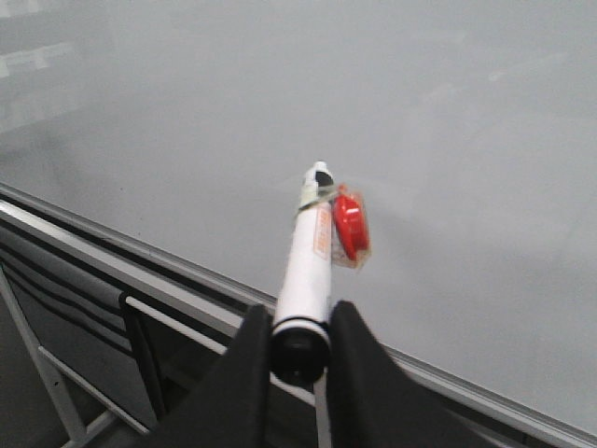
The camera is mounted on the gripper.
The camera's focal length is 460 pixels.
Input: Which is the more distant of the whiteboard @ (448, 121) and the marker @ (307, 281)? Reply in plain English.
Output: The more distant is the whiteboard.
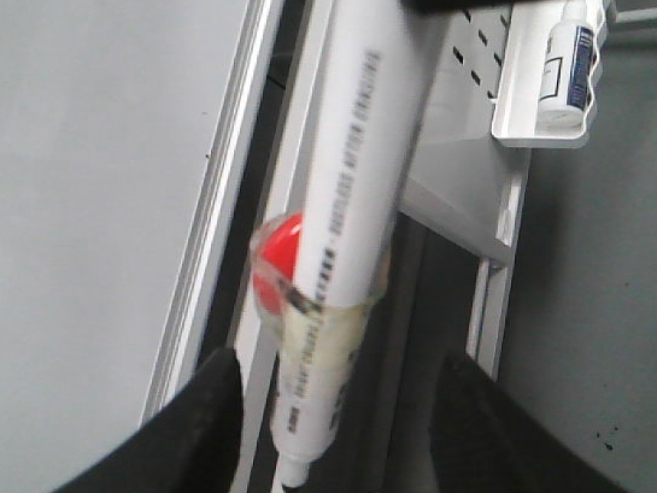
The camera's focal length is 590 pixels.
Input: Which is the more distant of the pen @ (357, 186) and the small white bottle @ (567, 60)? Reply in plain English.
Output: The more distant is the small white bottle.
